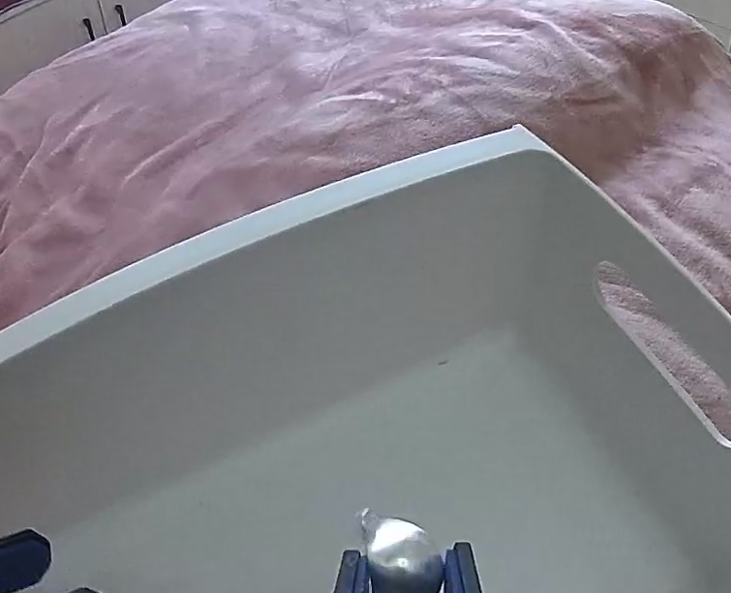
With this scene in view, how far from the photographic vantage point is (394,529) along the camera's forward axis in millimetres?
117

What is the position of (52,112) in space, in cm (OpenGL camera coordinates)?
(-36.2, 23.0, -60.7)

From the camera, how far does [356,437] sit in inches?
9.35

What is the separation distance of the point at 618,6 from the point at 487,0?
0.456 feet

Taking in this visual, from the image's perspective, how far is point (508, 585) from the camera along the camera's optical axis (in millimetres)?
190

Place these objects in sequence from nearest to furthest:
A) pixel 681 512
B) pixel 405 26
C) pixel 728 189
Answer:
pixel 681 512 < pixel 728 189 < pixel 405 26

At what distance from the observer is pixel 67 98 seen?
2.070 ft

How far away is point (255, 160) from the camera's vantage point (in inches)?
13.76

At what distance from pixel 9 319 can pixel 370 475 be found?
0.254 m

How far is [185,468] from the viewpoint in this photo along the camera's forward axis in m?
0.227

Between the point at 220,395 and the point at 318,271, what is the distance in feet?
0.192

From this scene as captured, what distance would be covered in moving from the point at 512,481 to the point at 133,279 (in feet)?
0.516

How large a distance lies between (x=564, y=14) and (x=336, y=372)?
0.443m

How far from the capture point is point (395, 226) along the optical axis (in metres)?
0.196

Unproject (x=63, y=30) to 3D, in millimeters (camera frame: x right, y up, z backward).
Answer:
(-691, 645, -1153)

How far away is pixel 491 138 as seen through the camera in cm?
20.5

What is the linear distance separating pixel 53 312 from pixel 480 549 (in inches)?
6.62

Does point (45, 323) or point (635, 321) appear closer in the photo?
point (45, 323)

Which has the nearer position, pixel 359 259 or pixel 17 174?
pixel 359 259

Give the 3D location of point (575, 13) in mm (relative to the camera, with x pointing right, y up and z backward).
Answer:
(188, 277, -494)

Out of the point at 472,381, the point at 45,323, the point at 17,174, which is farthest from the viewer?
the point at 17,174

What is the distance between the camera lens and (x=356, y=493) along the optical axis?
220mm

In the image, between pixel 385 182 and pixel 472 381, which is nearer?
pixel 385 182
